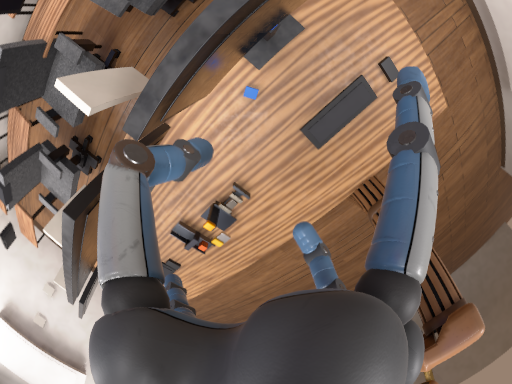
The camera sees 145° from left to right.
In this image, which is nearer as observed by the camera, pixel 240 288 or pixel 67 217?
pixel 67 217

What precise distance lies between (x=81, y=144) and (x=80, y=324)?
3.246m

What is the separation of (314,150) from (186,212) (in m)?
0.870

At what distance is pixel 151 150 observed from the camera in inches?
3.53

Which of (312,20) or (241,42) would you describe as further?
(312,20)

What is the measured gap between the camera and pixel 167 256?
1528 mm

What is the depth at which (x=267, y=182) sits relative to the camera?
1.142 metres

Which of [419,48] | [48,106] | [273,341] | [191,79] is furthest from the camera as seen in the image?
[48,106]

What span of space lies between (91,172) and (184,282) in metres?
1.717

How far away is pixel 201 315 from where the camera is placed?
13.000ft

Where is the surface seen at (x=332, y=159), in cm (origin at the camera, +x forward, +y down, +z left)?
(106.1, -18.0, -42.4)

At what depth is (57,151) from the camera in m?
1.155

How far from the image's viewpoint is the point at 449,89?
1.328 m

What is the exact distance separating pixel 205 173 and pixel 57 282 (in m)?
1.961

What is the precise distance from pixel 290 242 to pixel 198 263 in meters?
1.320

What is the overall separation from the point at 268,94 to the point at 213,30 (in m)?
0.738

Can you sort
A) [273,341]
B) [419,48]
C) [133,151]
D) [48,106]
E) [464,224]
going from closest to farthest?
[273,341]
[133,151]
[419,48]
[48,106]
[464,224]

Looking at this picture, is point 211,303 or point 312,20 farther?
point 211,303

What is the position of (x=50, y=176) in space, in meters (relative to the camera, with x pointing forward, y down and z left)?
(1.267, -0.154, 2.038)

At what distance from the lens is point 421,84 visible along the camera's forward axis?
7.6 centimetres

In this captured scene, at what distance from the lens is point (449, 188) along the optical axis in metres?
2.076

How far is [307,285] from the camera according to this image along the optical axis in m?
3.161

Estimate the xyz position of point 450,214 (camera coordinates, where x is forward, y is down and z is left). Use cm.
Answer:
(238.0, 39.5, -341.4)
